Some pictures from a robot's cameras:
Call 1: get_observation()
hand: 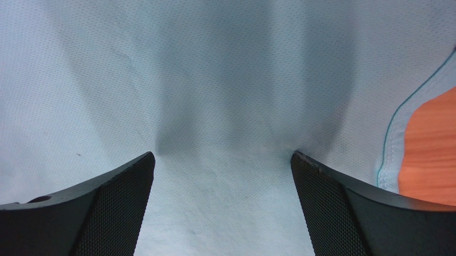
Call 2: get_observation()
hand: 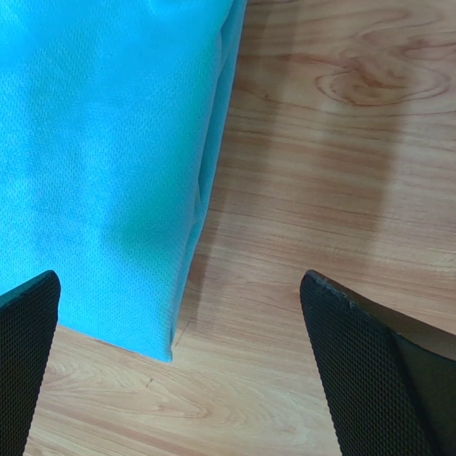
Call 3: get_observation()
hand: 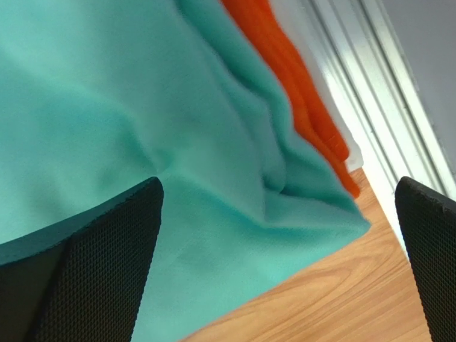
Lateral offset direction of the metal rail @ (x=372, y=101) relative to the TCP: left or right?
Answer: Right
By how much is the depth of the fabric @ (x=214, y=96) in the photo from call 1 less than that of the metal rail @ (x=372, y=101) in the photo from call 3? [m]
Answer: 0.101 metres
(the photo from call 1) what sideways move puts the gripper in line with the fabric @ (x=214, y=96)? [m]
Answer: Left: 0.006 metres
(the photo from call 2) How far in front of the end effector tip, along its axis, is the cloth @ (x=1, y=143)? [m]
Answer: Approximately 0.059 metres
